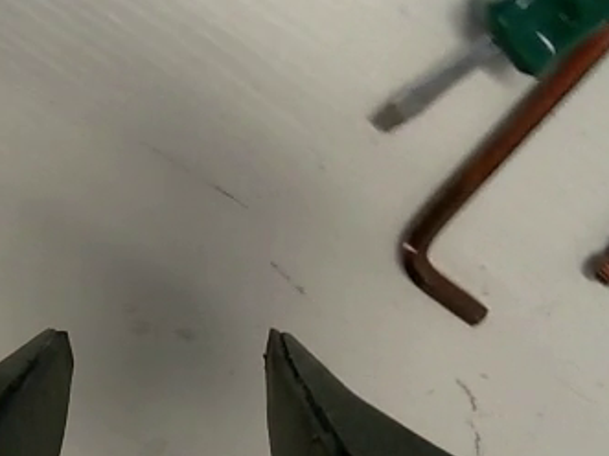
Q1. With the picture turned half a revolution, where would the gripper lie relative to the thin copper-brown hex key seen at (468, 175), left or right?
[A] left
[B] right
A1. [B] right

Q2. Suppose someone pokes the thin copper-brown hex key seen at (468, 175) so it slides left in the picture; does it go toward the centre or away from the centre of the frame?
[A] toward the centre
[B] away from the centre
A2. [A] toward the centre

